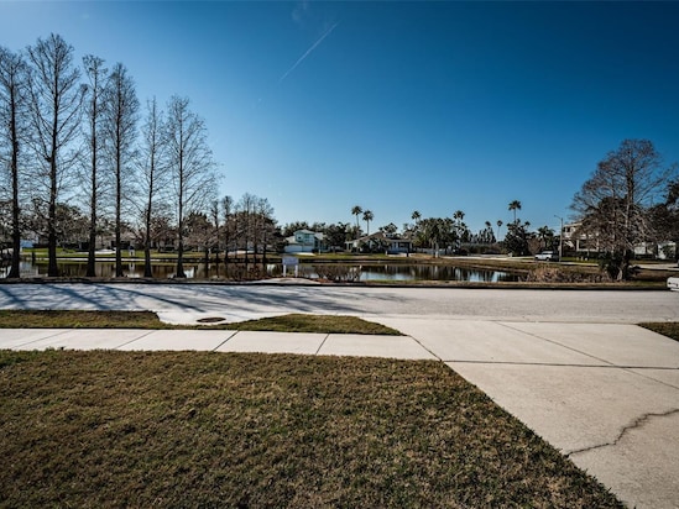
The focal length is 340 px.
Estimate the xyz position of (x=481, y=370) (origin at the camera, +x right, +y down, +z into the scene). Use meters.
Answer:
(2.16, 1.76, 5.07)

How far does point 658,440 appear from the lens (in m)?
3.13

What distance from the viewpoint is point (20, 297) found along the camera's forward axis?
11.7 meters

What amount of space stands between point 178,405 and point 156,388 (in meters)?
0.62

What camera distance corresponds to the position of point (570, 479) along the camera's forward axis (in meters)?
2.54

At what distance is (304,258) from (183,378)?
149ft

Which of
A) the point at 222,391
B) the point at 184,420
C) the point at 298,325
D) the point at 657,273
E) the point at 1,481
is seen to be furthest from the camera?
the point at 657,273

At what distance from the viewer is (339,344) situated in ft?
20.6

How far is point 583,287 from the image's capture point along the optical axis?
15.8 meters

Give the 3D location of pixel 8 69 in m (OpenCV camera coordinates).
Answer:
(-16.22, -9.04, 16.88)

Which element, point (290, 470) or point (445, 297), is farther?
point (445, 297)

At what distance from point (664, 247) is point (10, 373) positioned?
77.8 metres

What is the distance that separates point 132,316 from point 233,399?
615 centimetres

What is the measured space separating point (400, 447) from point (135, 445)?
2301 mm

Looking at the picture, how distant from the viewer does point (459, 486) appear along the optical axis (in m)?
2.47

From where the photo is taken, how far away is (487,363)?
211 inches

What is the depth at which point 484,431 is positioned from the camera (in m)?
3.22

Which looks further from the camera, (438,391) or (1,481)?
(438,391)

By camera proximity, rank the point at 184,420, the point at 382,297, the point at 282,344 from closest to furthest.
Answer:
the point at 184,420 → the point at 282,344 → the point at 382,297

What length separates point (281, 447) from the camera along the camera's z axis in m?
2.92

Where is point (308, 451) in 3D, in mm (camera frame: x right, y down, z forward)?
(-260, 1683, 2873)

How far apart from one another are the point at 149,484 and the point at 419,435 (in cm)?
224

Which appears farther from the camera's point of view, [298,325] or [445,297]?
[445,297]
